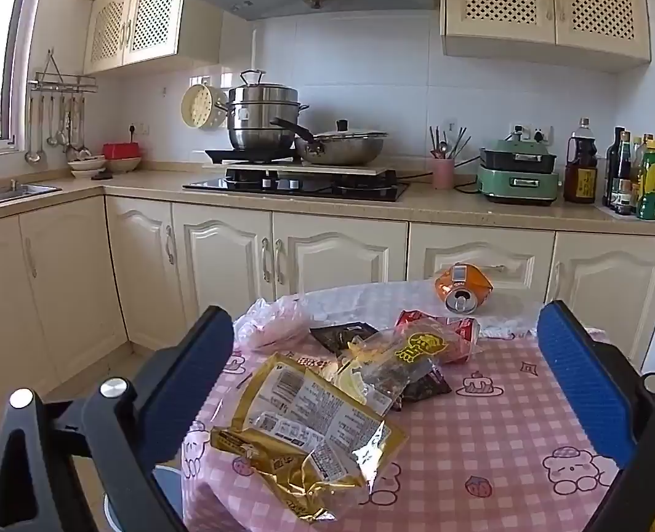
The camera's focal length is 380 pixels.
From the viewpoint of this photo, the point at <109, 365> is 1.5 m away.
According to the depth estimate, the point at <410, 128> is 1.4 m from the camera.
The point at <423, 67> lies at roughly 1.4 m from the camera.
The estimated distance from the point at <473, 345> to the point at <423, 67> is 1.3 m.
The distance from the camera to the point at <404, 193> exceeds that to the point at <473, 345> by 0.8 m.
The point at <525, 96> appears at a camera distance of 1.3 m.
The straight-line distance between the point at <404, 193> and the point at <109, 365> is 1.5 m.
